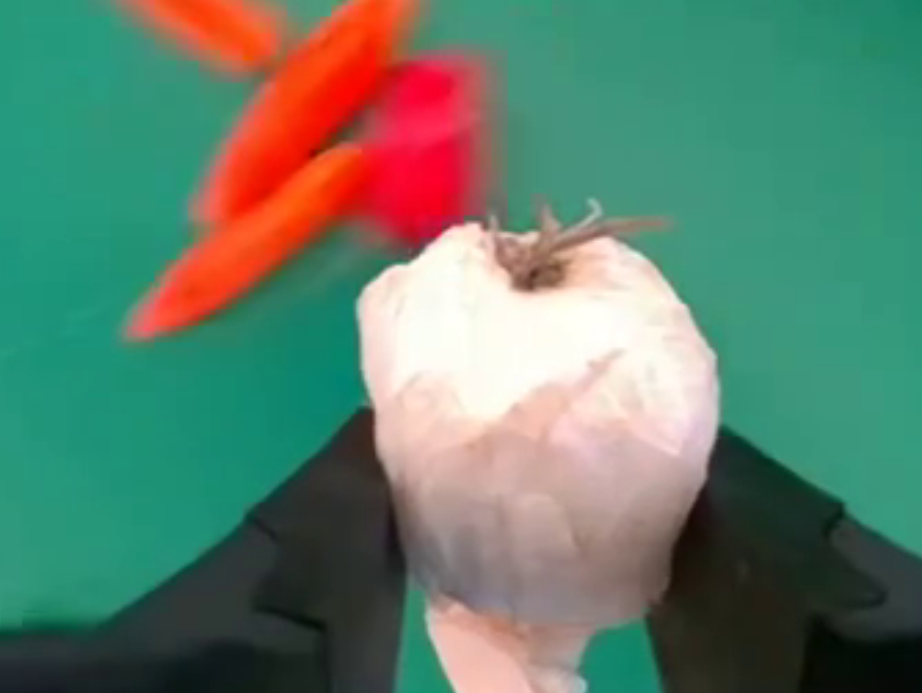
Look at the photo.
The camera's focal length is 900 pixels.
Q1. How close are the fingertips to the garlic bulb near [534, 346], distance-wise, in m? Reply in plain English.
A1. The garlic bulb near [534, 346] lies roughly 0.029 m from the fingertips.

